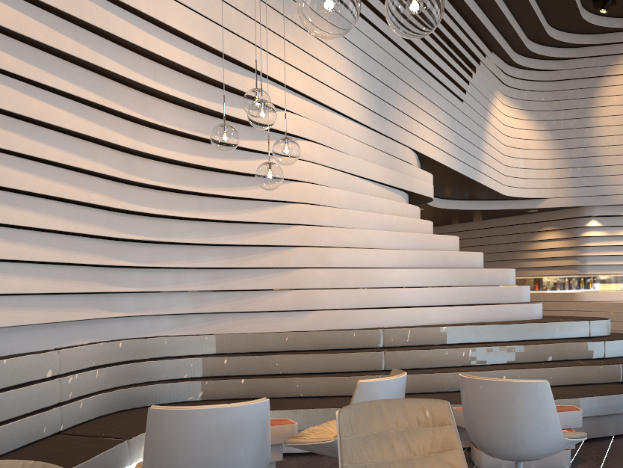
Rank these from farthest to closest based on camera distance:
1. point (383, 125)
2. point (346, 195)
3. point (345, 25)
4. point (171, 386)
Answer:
point (383, 125)
point (346, 195)
point (171, 386)
point (345, 25)

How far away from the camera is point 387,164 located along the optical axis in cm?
716

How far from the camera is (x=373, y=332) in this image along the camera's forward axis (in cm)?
563

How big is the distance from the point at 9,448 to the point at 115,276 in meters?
1.41

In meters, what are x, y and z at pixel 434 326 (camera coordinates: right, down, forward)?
(1.10, 0.82, 5.80)

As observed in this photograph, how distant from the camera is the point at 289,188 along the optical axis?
550 cm

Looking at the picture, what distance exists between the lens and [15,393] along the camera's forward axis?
3.69 m

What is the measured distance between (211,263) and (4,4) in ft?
7.94

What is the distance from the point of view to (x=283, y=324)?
18.0 feet

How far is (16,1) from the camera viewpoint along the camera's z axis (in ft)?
11.0

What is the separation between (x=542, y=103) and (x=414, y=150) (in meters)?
5.63

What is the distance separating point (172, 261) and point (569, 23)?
9.51 meters

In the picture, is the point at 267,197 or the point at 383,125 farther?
the point at 383,125

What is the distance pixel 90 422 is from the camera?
4462mm

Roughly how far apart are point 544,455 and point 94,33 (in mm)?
3422

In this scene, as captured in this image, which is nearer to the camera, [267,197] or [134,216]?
[134,216]

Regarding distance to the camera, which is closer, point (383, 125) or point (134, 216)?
point (134, 216)

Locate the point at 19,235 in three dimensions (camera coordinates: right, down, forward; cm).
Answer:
(-158, 1, 363)

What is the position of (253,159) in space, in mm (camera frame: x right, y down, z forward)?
(-449, -572, 5247)

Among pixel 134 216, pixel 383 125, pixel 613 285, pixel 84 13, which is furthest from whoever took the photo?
pixel 613 285

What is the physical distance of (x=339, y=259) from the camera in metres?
5.75

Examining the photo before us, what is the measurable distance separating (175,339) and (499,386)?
2741 millimetres

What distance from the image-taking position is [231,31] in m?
4.81
